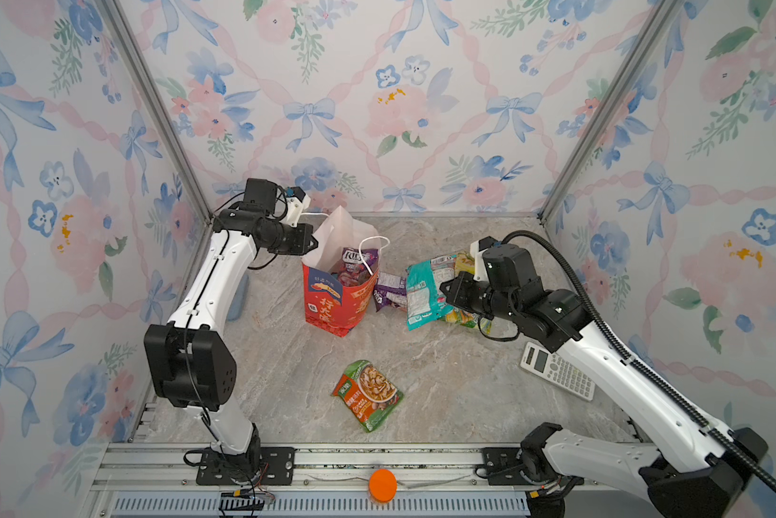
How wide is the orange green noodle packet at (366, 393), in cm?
14.6
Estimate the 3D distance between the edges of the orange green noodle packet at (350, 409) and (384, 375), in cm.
11.6
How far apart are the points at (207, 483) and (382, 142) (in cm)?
95.0
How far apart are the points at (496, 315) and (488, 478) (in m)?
0.39
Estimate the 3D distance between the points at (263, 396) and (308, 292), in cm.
27.5
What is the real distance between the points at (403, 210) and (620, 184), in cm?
62.5
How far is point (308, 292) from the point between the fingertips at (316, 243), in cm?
11.6
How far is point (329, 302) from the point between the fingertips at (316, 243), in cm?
14.2
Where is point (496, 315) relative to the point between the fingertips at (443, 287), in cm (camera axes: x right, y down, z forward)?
5.3, 3.2, -15.3
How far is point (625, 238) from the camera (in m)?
0.90
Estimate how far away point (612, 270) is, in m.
0.95
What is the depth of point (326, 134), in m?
1.04
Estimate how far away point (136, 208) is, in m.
0.88
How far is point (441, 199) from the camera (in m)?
1.23
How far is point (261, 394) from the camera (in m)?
0.85
